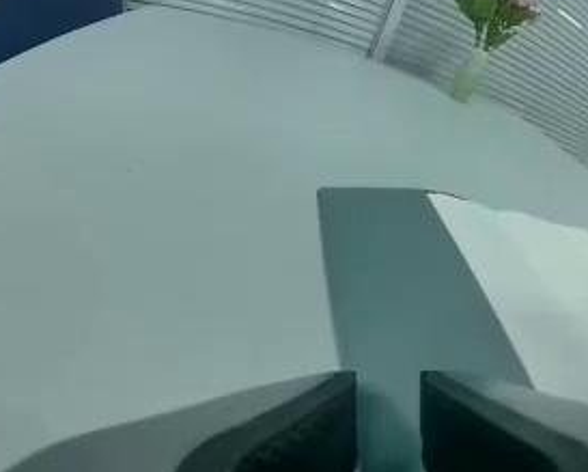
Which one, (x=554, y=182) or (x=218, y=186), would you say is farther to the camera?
(x=554, y=182)

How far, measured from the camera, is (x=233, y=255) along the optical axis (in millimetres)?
176

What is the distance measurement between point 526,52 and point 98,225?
3.450ft

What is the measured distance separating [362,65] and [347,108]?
1.049 ft

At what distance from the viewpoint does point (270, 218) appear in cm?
20.3

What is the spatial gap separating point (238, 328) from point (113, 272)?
65 mm

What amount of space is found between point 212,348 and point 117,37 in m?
0.480

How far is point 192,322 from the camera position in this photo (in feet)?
0.471

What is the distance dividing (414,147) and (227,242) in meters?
0.257

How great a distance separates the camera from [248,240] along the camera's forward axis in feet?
0.610

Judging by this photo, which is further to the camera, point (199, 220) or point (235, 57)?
point (235, 57)

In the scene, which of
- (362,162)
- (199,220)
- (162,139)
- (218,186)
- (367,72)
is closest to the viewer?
(199,220)

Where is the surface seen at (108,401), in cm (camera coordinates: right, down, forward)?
(-7.0, 6.0, 11.2)

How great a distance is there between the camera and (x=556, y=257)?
0.705 feet

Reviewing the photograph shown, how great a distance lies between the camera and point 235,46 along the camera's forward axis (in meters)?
0.499

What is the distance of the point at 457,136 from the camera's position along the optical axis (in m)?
0.413

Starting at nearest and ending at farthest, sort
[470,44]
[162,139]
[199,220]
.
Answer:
[199,220]
[162,139]
[470,44]

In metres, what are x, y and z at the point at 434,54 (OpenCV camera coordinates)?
(0.349, -0.485, 0.719)

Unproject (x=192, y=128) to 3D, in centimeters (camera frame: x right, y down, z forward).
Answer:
(-8.6, -8.7, 26.6)

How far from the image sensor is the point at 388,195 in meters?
0.242

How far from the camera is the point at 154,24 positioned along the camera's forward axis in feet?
1.658

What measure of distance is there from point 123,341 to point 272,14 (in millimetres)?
774

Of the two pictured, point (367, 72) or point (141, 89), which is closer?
point (141, 89)
